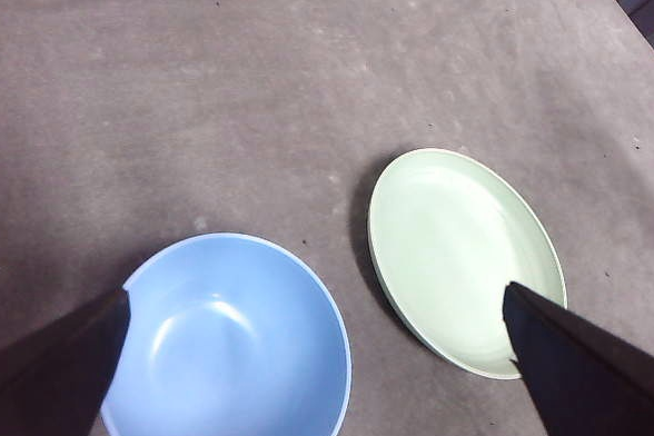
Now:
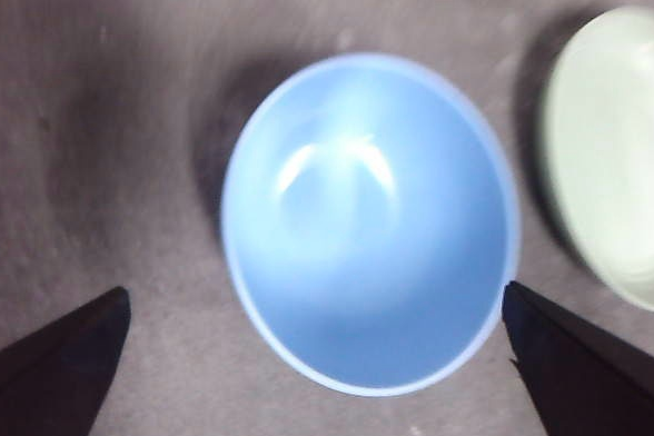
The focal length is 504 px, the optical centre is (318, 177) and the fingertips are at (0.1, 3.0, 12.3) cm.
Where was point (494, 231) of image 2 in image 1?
[335, 358]
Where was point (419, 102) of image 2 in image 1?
[262, 262]
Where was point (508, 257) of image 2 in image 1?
[347, 378]
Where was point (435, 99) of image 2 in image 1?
[274, 258]
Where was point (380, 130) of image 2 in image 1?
[234, 289]
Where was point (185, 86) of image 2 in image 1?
[69, 294]
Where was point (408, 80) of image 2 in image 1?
[250, 246]
